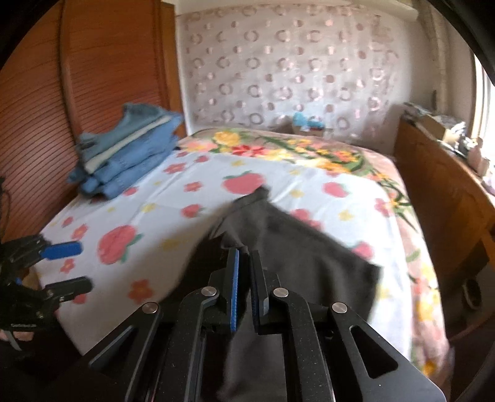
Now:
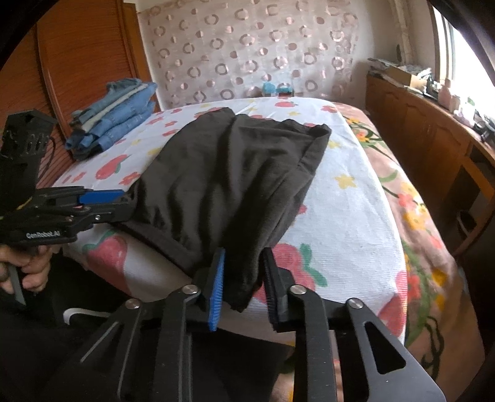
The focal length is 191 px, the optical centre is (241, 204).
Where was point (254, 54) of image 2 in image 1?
[290, 80]
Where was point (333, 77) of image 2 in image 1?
[366, 118]
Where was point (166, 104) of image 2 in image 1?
[192, 117]
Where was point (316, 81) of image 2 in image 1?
[349, 120]
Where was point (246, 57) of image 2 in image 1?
[281, 83]
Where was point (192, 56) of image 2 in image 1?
[226, 71]
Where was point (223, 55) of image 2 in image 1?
[258, 77]
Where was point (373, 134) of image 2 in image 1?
[402, 196]
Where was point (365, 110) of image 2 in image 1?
[393, 157]
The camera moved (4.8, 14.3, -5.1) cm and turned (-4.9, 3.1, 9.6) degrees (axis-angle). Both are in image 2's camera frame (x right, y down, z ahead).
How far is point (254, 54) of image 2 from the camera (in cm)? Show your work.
In image 1: (290, 80)
Lens distortion: too large to triangulate
Depth by eye ≈ 154.2 cm
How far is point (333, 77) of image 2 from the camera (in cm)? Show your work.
In image 1: (366, 118)
Lens distortion: too large to triangulate
Depth by eye ≈ 150.6 cm
